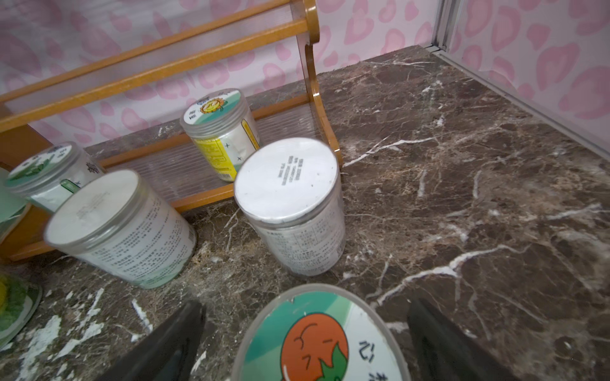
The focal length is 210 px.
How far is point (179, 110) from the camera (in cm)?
55.7
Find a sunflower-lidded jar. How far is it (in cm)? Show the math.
Position in the image: (217, 121)
Edges: (201, 151), (251, 113)
Size in the image = sqrt((251 - 201)^2 + (151 - 113)^2) = 63 px
Real size ≈ 7.8 cm
Distance = focal length * real size / size in the image = 210 * 7.8 / 63 = 26.0 cm
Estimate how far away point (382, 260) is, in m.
0.21
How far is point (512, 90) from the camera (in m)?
0.39
